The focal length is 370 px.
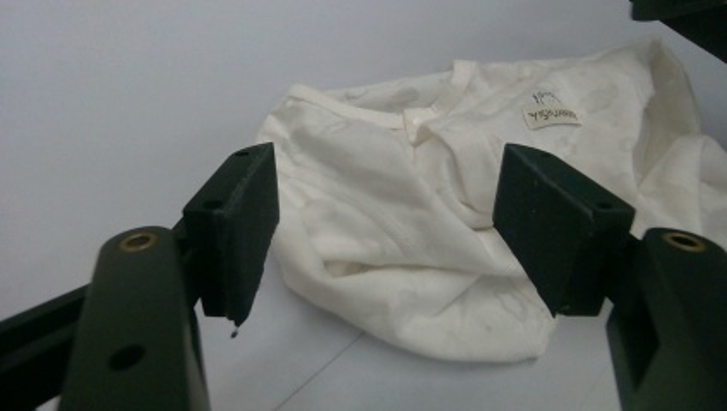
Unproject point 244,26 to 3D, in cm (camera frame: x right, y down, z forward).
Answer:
(-8.2, -12.5, 25.9)

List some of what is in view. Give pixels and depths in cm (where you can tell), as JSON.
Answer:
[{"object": "small label", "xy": [551, 117]}, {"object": "garment", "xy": [403, 249], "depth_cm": 17.4}]

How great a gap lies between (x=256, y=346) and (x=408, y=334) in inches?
2.73

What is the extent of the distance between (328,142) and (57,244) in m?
0.131

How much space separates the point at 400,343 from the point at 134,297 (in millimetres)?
132

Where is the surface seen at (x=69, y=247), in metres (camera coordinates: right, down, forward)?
(-0.130, 0.019, 0.164)

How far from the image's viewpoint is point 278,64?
0.248 metres

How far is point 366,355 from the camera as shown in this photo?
167 mm

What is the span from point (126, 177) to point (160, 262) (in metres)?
0.145

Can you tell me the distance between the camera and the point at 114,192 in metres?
0.181

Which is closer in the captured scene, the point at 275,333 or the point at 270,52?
the point at 275,333

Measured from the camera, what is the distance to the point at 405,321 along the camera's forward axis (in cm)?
17.6

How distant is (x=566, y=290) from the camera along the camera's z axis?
3.19 inches

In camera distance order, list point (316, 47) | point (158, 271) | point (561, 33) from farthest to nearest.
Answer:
point (561, 33) → point (316, 47) → point (158, 271)

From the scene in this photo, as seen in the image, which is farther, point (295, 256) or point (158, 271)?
point (295, 256)

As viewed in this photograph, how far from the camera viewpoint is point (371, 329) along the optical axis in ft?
0.552

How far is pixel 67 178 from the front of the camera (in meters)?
0.180

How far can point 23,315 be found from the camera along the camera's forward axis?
0.216 ft
